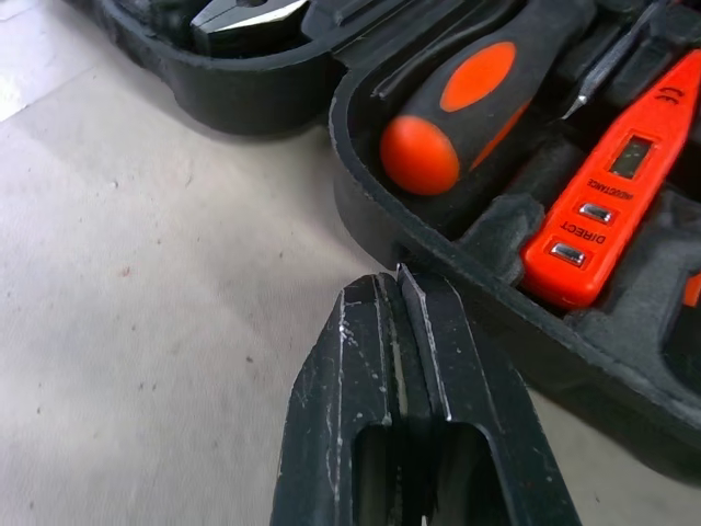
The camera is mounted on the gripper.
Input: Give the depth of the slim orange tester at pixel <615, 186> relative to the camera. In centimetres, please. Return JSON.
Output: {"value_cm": 10.2}
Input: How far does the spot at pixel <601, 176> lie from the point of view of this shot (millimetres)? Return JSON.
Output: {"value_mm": 103}
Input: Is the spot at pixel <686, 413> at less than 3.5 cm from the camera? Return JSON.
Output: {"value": false}
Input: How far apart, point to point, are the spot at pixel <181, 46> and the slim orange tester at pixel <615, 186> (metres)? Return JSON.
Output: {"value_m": 0.114}
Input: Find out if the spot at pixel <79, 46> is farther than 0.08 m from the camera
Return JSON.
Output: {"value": true}
